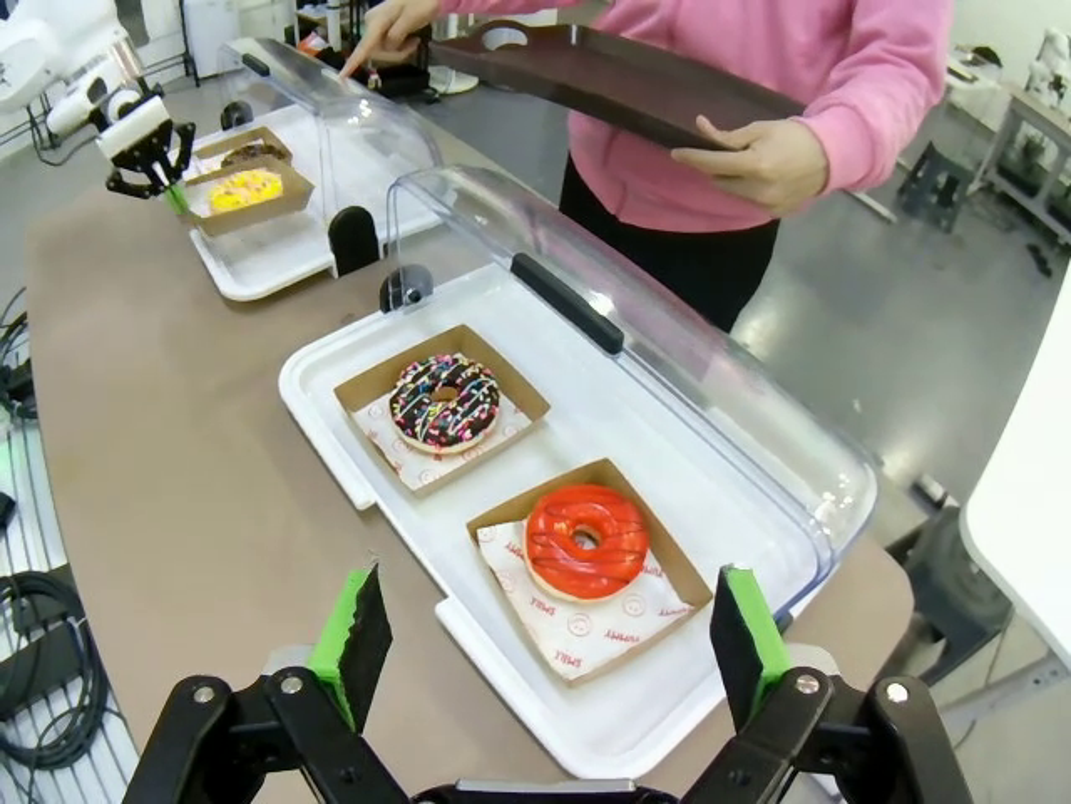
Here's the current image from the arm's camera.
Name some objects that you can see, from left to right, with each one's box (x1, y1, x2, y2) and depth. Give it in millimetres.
1. brown cardboard food box: [184, 156, 315, 236], 640 mm
2. white tray: [191, 106, 437, 302], 643 mm
3. brown cardboard food box: [194, 126, 293, 164], 791 mm
4. yellow donut: [209, 169, 283, 213], 638 mm
5. clear plastic lid: [219, 39, 442, 223], 548 mm
6. chocolate sprinkle donut: [221, 142, 286, 168], 768 mm
7. white tray: [279, 266, 817, 779], 379 mm
8. brown cardboard food box: [335, 325, 551, 494], 517 mm
9. clear plastic lid: [388, 166, 877, 600], 343 mm
10. chocolate sprinkle donut: [390, 353, 500, 452], 502 mm
11. brown cardboard food box: [467, 459, 713, 685], 437 mm
12. red frosted donut: [524, 484, 649, 601], 442 mm
13. black stool: [889, 506, 1012, 685], 977 mm
14. black stool: [897, 142, 974, 233], 2726 mm

